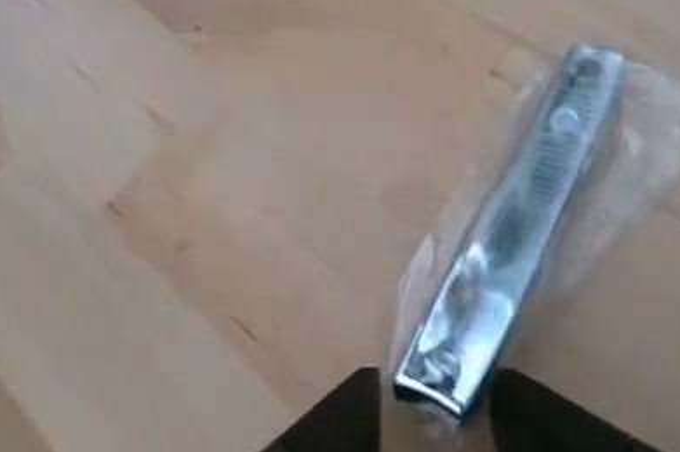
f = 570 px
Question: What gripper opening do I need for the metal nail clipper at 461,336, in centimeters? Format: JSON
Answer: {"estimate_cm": 1.7}

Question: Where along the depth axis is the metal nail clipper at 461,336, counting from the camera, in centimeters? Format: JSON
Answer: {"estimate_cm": 10.7}

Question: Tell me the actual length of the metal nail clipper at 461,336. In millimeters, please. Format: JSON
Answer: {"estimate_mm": 83}

